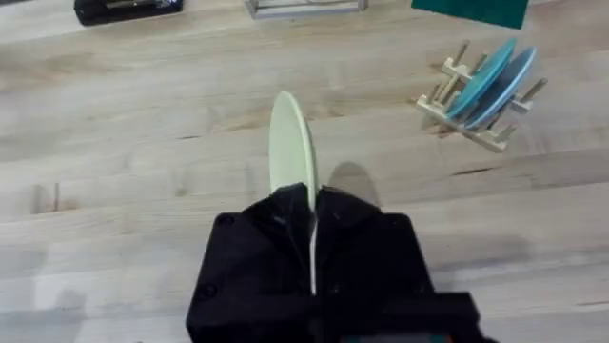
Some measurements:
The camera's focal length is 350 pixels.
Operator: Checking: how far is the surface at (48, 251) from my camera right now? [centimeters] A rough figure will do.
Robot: 51 centimeters
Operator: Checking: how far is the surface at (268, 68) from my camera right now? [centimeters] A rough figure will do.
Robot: 54 centimeters
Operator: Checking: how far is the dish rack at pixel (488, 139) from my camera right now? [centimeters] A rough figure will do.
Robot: 46 centimeters
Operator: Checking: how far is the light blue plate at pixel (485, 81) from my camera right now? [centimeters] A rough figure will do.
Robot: 37 centimeters
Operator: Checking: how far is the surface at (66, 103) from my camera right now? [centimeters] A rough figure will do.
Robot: 57 centimeters
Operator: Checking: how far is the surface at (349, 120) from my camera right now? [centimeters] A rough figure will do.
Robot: 50 centimeters
